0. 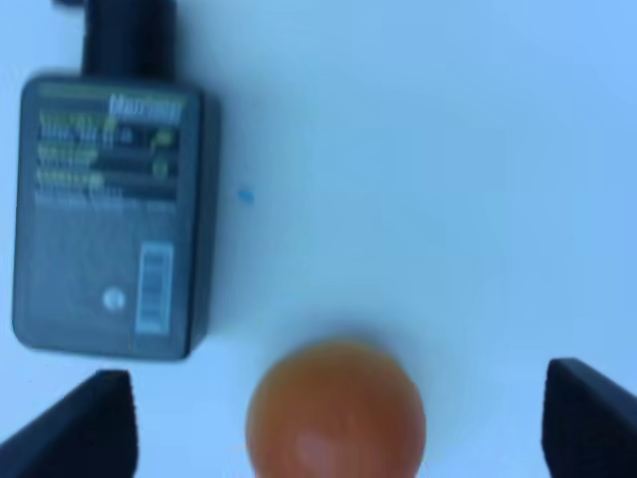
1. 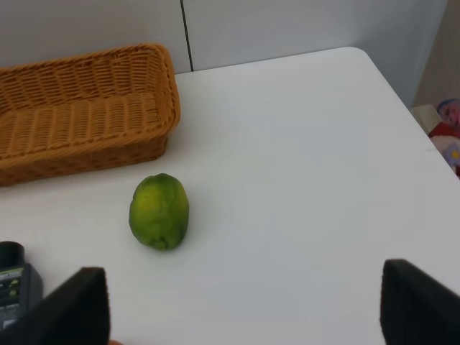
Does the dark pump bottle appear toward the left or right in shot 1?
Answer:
left
